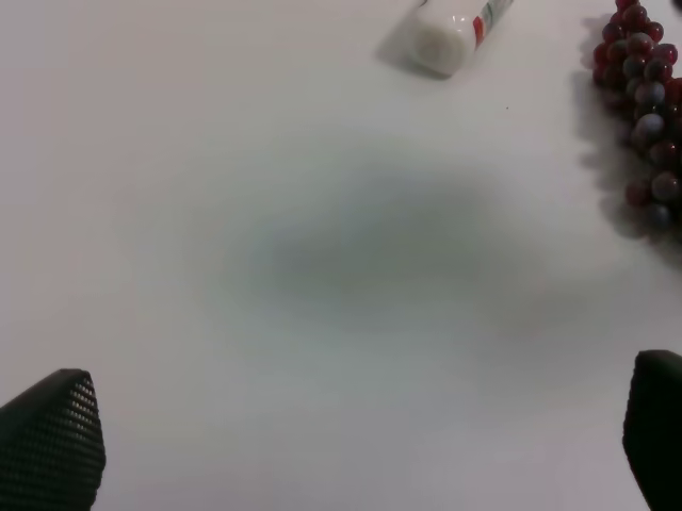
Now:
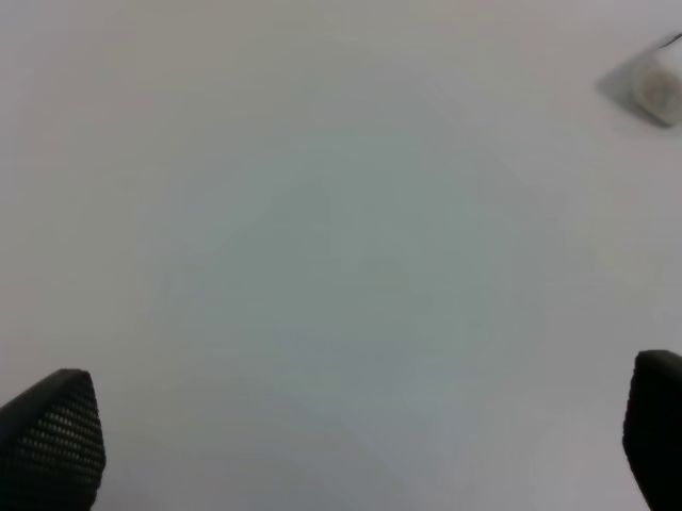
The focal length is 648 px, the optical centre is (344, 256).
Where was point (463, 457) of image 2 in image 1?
[345, 434]
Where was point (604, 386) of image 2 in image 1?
[452, 326]
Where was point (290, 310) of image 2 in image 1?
[138, 349]
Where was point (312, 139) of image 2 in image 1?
[115, 171]
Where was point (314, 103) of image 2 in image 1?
[108, 134]
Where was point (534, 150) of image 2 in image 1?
[336, 128]
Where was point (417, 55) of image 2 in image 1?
[200, 63]
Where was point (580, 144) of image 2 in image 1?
[375, 112]
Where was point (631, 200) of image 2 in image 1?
[432, 152]
